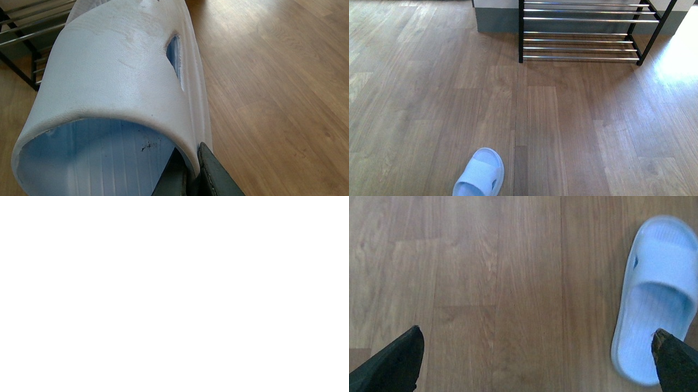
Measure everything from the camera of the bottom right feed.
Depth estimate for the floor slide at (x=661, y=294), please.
392 mm
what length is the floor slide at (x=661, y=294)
252 mm
